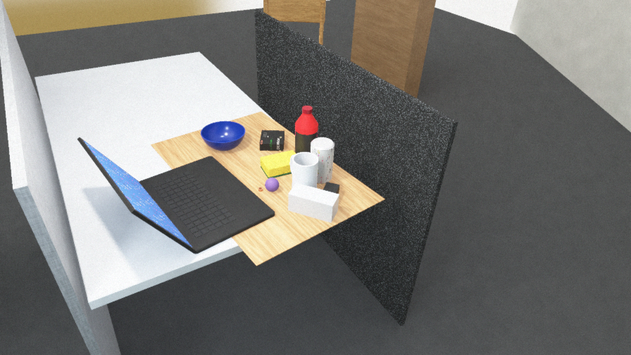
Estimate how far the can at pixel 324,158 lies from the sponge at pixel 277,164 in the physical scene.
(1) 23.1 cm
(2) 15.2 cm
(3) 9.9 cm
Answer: 2
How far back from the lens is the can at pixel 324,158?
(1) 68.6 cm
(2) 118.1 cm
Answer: 2
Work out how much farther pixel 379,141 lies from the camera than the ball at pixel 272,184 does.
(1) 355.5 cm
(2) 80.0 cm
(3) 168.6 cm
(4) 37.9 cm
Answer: 4
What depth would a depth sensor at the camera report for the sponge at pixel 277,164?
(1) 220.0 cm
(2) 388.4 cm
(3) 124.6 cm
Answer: 3
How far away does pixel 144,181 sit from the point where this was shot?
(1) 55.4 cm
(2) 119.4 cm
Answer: 2
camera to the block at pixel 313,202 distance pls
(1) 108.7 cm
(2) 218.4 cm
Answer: 1
